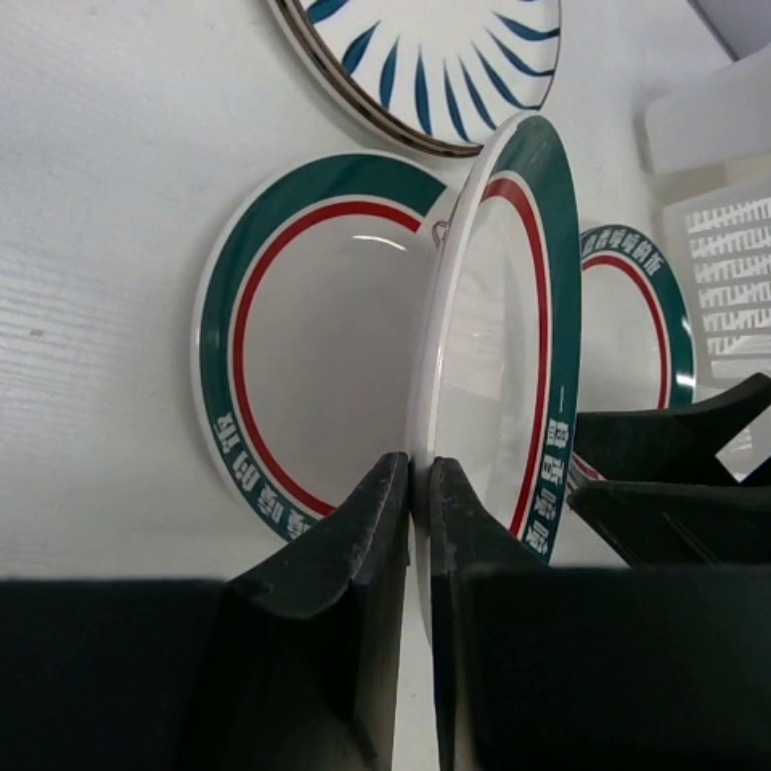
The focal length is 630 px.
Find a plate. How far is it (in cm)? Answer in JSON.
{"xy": [314, 293], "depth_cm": 29.0}
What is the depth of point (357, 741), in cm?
8.6
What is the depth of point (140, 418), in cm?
23.8
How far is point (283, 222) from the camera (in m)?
0.268
